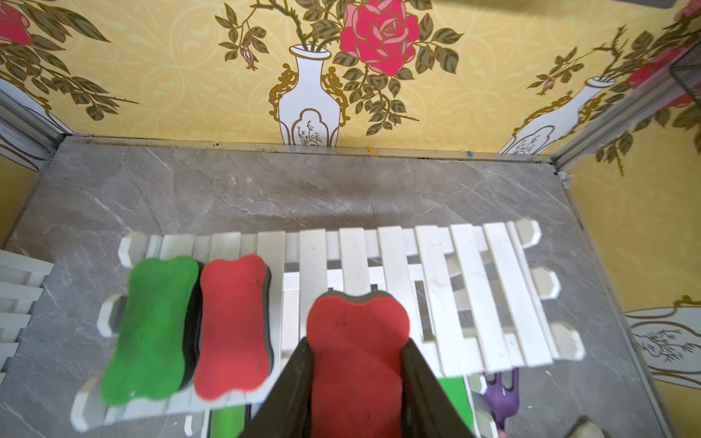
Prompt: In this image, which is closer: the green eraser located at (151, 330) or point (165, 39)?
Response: green eraser located at (151, 330)

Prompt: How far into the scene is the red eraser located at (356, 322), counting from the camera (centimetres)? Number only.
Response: 8.5

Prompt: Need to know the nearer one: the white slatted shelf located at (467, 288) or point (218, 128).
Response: white slatted shelf located at (467, 288)

